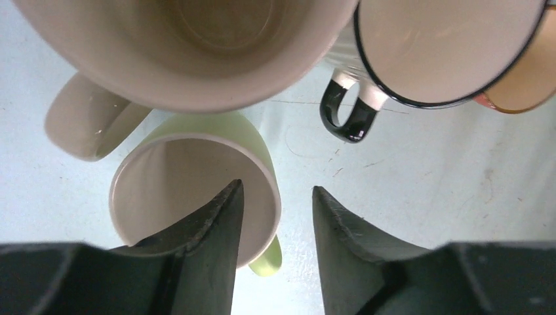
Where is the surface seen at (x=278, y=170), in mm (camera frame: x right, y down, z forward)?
(0, 11, 246)

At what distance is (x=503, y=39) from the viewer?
13.6 cm

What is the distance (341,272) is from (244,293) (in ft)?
0.808

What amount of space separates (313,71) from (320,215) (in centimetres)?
13.0

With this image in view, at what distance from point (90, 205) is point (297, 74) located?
239 millimetres

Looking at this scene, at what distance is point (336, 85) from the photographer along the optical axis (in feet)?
0.619

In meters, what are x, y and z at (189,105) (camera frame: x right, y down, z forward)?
(-0.026, -0.015, 0.083)

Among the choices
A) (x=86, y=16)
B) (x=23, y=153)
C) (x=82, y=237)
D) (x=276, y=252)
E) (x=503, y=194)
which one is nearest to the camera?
(x=86, y=16)

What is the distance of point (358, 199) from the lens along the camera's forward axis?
267 millimetres

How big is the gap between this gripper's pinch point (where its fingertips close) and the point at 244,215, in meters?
0.035

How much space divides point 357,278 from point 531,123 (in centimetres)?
28.9

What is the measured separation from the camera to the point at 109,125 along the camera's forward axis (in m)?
0.100

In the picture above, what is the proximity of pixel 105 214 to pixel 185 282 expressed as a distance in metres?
0.223

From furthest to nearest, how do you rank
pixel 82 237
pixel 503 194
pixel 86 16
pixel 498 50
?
pixel 503 194, pixel 82 237, pixel 498 50, pixel 86 16

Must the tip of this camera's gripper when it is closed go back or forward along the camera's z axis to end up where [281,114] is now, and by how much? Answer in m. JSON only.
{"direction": "forward", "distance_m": 0.077}

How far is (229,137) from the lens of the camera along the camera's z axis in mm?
127

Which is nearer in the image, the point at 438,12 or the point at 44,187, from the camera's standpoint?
the point at 438,12

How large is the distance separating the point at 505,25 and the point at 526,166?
203 mm

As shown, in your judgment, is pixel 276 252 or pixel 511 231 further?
pixel 511 231

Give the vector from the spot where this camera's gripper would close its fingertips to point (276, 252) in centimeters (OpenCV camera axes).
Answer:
(0.0, 4.1, 2.5)

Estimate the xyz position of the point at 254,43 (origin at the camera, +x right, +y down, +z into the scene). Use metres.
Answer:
(-0.017, -0.078, 0.191)

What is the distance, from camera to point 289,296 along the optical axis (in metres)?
0.306

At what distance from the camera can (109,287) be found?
0.042 metres

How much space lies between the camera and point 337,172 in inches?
9.95

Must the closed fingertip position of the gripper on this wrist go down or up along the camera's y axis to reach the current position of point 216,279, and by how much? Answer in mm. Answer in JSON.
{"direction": "down", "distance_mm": 23}

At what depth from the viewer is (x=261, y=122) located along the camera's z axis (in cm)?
22.7

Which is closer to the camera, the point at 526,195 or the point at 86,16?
the point at 86,16
